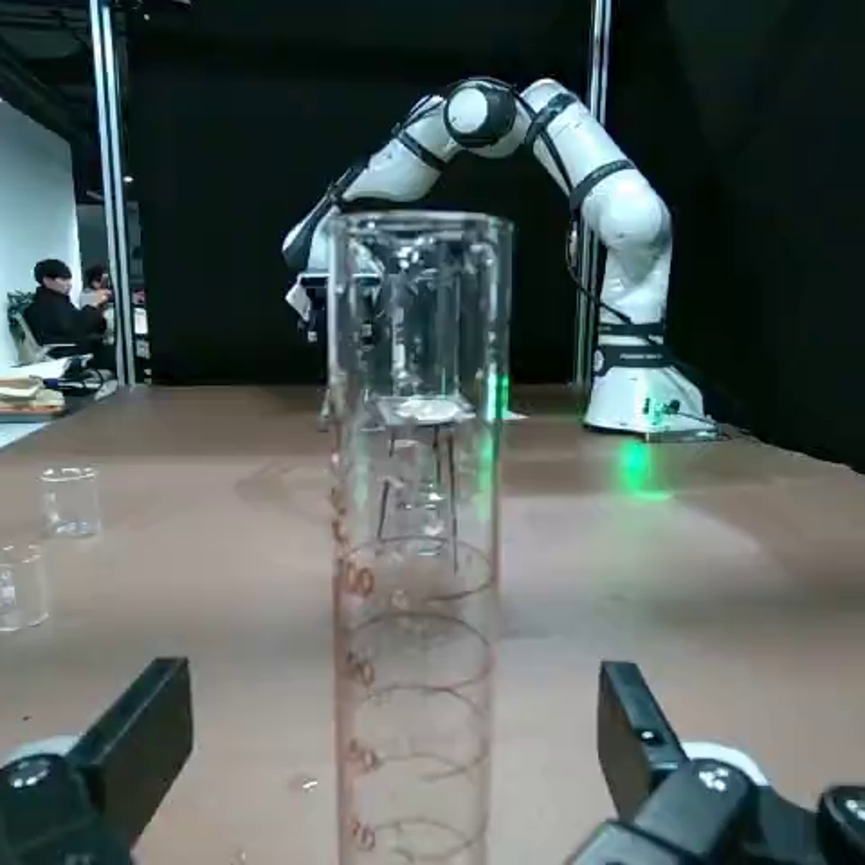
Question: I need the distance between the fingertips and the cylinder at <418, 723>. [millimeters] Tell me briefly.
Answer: Approximately 27 millimeters.

